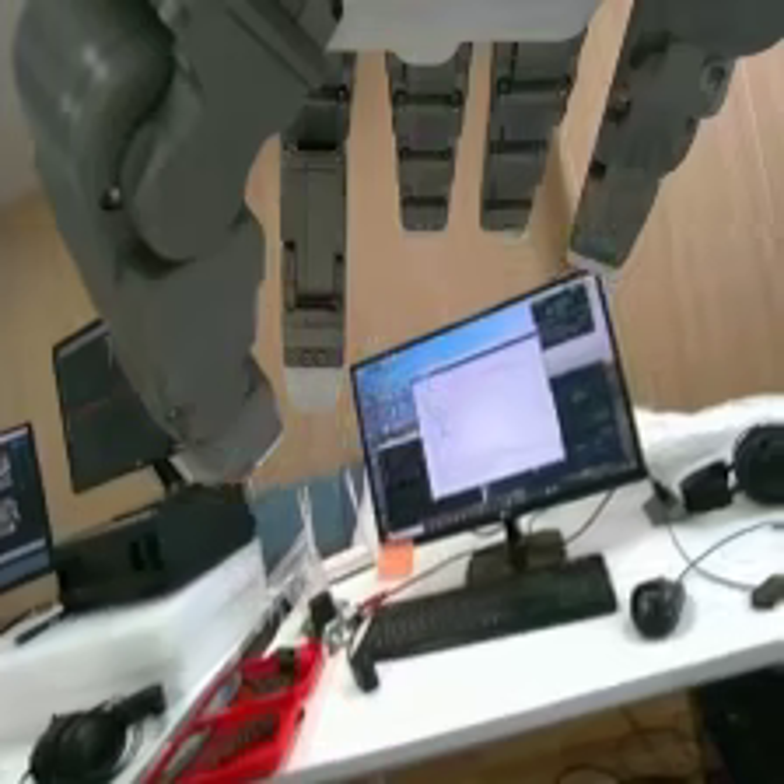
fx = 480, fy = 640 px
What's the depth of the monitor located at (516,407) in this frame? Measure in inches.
approx. 38.0 in

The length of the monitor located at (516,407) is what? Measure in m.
approx. 0.523 m

